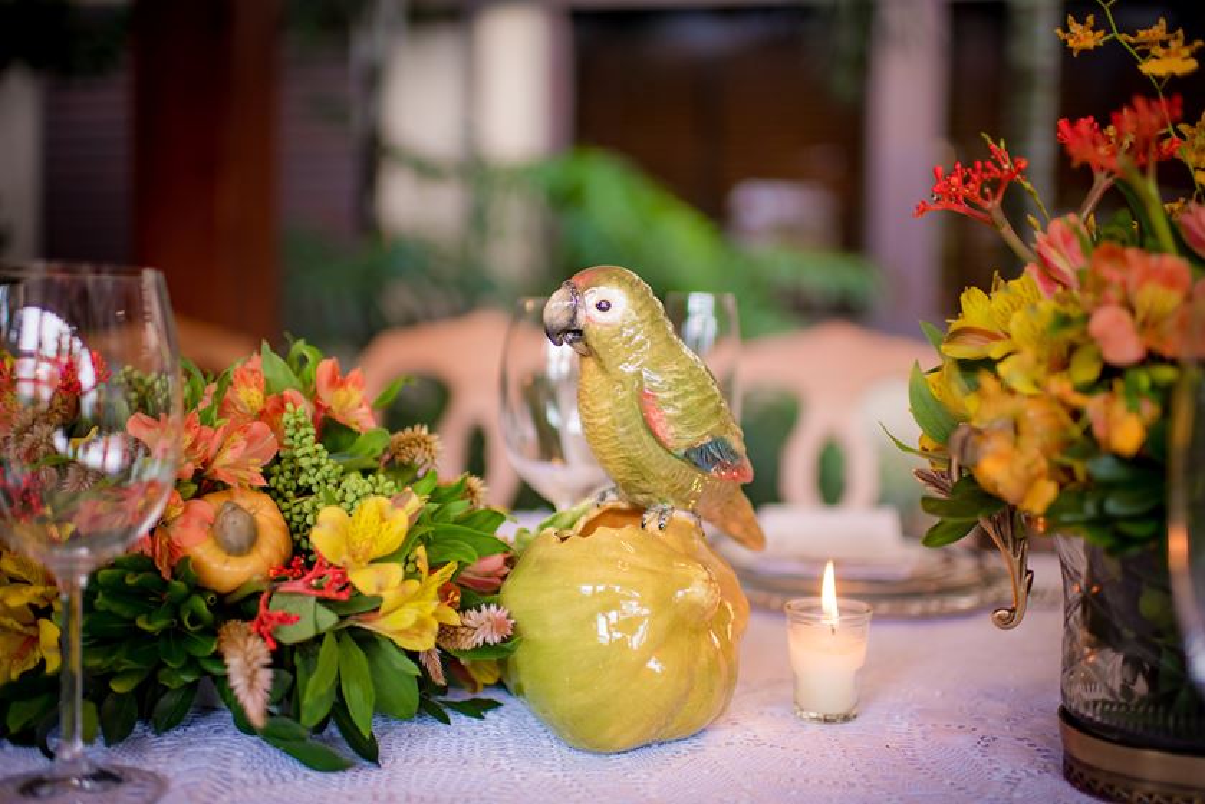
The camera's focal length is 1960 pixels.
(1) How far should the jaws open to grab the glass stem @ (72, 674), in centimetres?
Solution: 1.0 cm
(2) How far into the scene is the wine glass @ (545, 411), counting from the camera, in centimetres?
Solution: 118.1 cm
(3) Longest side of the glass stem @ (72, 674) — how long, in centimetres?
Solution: 8.5 cm
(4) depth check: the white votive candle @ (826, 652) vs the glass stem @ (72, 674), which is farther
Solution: the white votive candle
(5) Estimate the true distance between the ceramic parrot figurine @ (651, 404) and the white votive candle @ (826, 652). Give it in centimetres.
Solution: 15.5 cm
